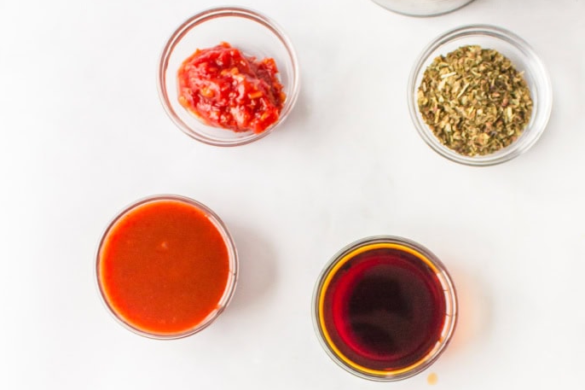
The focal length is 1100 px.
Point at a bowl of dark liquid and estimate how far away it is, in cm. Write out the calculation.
Pixel: (385, 307)
Endpoints: (373, 380), (395, 236)
Span in the image = √((395 - 373)² + (380 - 236)²) = 146 px
Real span ≈ 5.8 cm
Depth = focal length · real span / span in the image = 1100 · 5.8 / 146 = 43.7 cm
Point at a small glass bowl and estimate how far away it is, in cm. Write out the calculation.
Pixel: (398, 247)
Endpoints: (371, 380), (398, 236)
Span in the image = √((398 - 371)² + (380 - 236)²) = 147 px
Real span ≈ 5.8 cm
Depth = focal length · real span / span in the image = 1100 · 5.8 / 147 = 43.4 cm
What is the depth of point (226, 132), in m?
0.449
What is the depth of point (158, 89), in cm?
46.0
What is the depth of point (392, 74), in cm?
46.6
